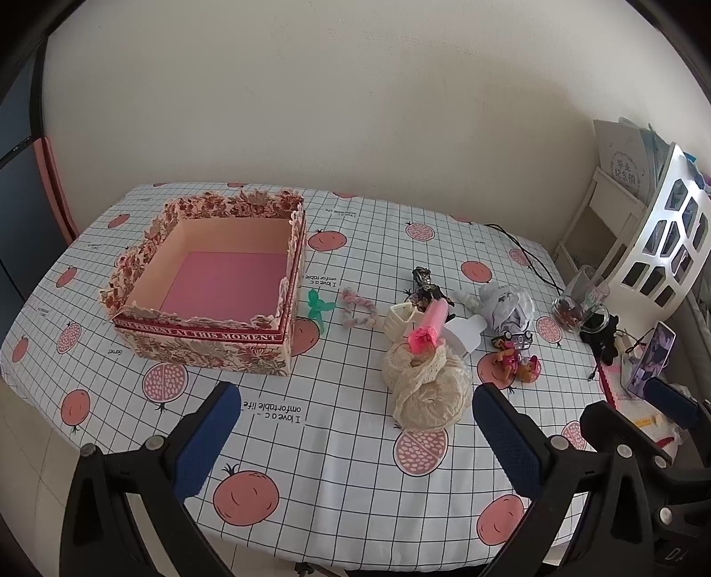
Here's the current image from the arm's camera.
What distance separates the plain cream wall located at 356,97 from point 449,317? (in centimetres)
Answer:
approximately 53.2 cm
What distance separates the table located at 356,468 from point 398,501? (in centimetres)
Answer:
approximately 6.0 cm
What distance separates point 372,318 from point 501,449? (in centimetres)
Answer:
approximately 31.5 cm
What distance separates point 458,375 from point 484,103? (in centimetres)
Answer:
approximately 60.3 cm
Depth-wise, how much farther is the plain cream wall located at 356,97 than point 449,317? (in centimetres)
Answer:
approximately 14.4 cm
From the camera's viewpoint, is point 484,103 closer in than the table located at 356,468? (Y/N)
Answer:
N
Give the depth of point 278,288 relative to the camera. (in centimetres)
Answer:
approximately 40.0 cm
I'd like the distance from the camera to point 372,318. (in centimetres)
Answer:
approximately 38.9 cm
